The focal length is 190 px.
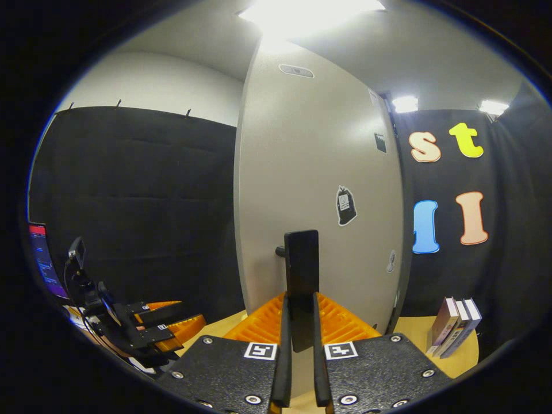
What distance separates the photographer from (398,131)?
0.339 m

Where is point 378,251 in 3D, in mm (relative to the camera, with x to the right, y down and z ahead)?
(167, 84, 258)

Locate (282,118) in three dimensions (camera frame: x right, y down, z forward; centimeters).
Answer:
(0.3, -10.6, 17.3)

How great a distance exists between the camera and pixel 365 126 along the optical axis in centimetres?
27.0

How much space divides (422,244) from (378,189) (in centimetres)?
66.2

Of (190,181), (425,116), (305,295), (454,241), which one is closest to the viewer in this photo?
(305,295)

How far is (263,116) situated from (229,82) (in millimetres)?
2256

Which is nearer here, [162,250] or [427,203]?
[427,203]

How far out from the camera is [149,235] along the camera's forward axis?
2.939 feet

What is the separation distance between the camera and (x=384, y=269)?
0.893 ft

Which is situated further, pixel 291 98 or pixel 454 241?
pixel 454 241

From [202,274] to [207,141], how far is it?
1.040 m

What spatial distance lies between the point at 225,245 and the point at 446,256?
4.320ft

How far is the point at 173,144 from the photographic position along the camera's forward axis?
39.91 inches

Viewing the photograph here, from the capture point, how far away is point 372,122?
0.288 meters

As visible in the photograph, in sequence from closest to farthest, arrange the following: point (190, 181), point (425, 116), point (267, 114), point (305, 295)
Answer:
point (305, 295)
point (267, 114)
point (425, 116)
point (190, 181)

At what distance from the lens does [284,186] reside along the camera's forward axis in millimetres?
168

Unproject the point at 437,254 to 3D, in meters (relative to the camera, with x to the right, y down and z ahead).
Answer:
(0.731, 0.249, 0.568)

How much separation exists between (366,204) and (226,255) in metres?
1.141

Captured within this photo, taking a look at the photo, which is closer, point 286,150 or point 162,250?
point 286,150

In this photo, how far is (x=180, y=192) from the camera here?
1052 mm

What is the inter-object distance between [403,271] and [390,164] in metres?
0.280

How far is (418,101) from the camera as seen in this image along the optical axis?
138.6cm
